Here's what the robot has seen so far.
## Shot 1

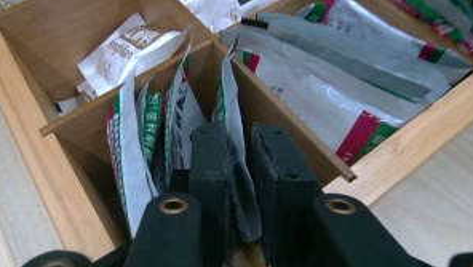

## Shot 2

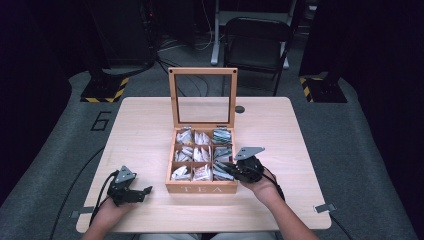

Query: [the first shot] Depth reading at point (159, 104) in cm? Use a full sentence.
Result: Point (159, 104) appears at a camera distance of 12.1 centimetres.
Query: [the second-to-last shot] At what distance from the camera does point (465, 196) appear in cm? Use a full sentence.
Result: The camera sees point (465, 196) at a depth of 18.6 centimetres.
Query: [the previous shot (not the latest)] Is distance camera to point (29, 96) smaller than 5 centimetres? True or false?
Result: false
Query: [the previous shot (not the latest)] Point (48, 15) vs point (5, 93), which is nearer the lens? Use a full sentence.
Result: Comparing point (48, 15) with point (5, 93), the nearer to the camera is point (5, 93).
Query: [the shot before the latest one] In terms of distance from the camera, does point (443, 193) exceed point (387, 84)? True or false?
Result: true
